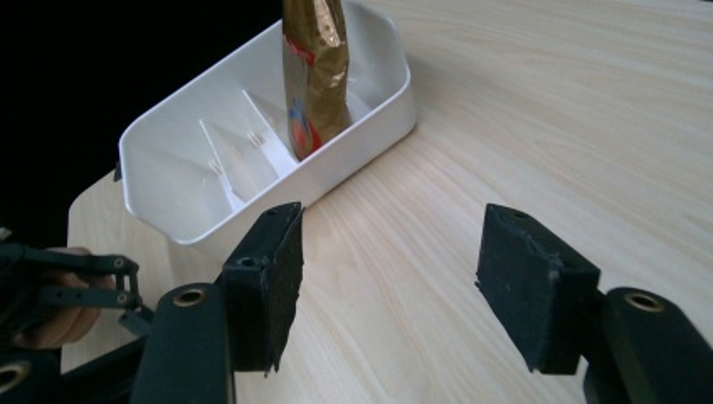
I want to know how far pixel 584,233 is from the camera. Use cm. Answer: 21.9 centimeters
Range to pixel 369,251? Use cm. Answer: 27.0 centimeters
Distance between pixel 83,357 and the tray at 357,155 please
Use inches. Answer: 11.7 inches
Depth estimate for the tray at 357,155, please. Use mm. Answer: 300 millimeters
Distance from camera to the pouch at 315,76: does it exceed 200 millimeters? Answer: yes
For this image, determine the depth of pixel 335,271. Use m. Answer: 0.270 meters
